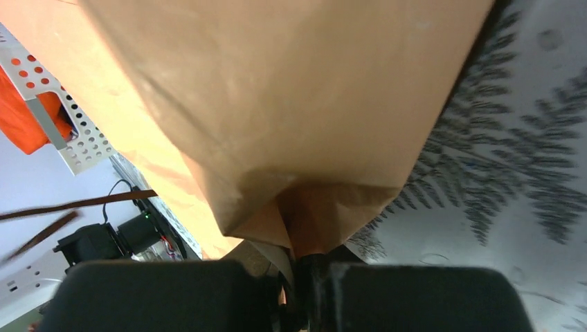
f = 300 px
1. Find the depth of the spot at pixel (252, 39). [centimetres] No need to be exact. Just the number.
7
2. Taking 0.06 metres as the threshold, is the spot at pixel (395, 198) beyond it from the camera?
yes
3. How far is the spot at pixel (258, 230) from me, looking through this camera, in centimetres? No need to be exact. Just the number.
10
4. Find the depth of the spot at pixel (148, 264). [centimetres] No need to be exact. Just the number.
3
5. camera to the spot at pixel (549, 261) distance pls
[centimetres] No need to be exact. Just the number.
8
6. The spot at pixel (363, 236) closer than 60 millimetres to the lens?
no
